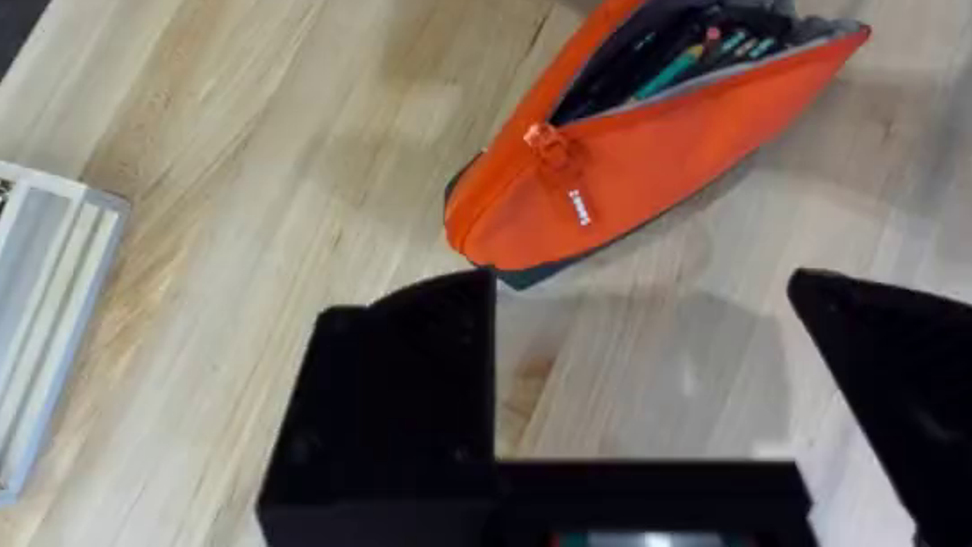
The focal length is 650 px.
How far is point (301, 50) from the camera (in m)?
0.417
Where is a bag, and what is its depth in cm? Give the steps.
Location: (642, 142)
Endpoints: (576, 33), (699, 186)
Apparent size = √((699 - 576)² + (186 - 33)²) = 196 px
True size ≈ 9.7 cm
Distance from the camera = focal length · true size / apparent size = 650 · 9.7 / 196 = 32.2 cm
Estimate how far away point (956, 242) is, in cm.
35.7
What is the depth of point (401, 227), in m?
0.386
